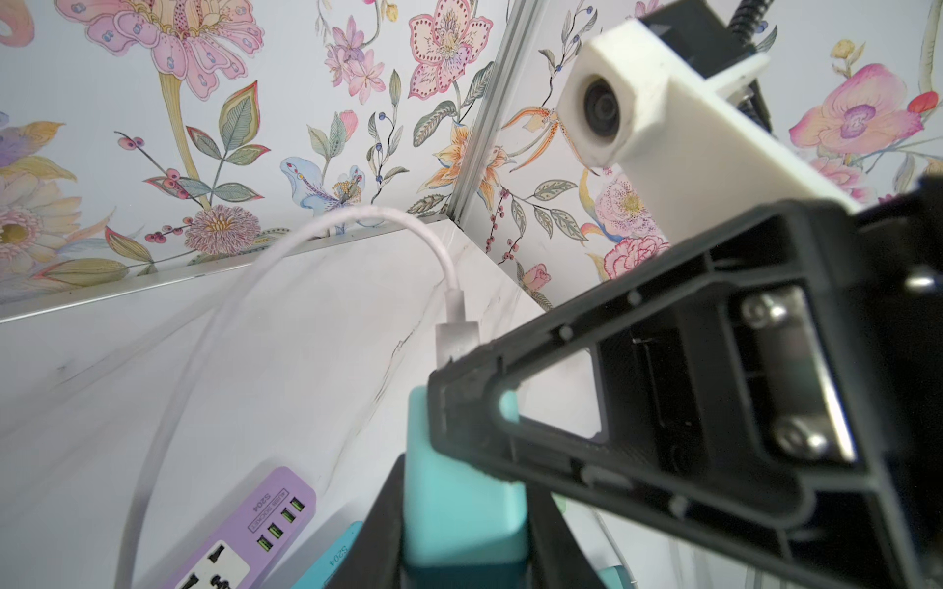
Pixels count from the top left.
Input: Is the purple power strip at (x=240, y=550) still farther away than 3cm along the line the tool tip is pointing?
Output: Yep
Input: Check: the purple power strip at (x=240, y=550) lies to the left of the end effector?
Output: Yep
Input: In camera terms, does the TCP go up or down to point at the purple power strip at (x=240, y=550)? Reply in plain English.
Output: Direction: down.
